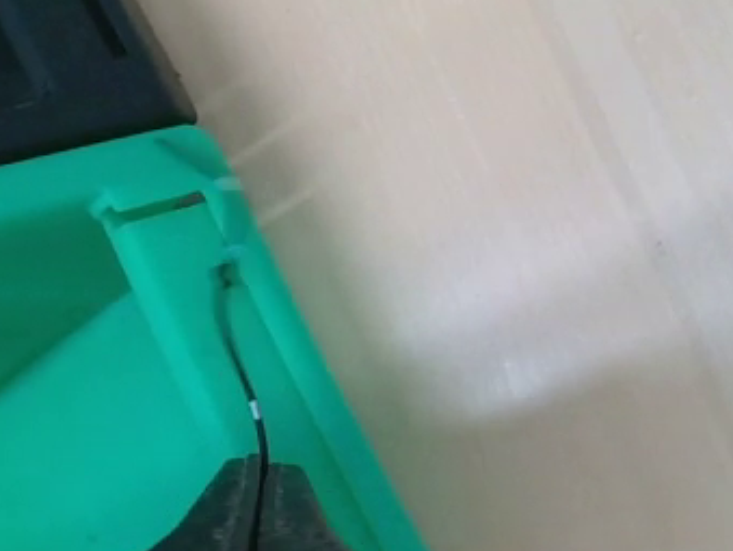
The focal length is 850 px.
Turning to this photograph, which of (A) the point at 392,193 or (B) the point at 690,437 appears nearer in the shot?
(B) the point at 690,437

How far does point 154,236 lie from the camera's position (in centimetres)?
16.1

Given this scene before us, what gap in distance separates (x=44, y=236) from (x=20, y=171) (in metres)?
0.014

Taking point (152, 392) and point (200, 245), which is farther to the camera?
point (152, 392)

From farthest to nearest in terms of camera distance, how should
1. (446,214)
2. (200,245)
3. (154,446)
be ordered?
(154,446)
(446,214)
(200,245)

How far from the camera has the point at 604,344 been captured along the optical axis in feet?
0.561

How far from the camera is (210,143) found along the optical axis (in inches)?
6.85

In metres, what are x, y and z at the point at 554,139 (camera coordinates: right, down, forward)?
(0.037, -0.027, 0.177)

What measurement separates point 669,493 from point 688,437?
12 millimetres

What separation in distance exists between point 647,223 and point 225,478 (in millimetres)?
96

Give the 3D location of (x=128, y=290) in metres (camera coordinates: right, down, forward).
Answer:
(-0.059, 0.004, 0.207)

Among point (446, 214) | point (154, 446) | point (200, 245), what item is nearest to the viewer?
point (200, 245)

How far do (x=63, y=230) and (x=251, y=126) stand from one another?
5.7 centimetres

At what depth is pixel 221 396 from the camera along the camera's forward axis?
0.152 m

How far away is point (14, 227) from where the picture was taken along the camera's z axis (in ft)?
0.492

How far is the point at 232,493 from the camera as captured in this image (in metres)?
0.118

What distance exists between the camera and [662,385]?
167 millimetres

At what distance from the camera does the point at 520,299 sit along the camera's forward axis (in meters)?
0.177

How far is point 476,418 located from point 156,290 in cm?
7.2

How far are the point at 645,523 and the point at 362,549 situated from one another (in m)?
0.058

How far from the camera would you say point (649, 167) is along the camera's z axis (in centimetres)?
17.0

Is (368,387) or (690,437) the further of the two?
(368,387)

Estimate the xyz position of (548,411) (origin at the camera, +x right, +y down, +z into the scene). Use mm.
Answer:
(37, 28, 174)
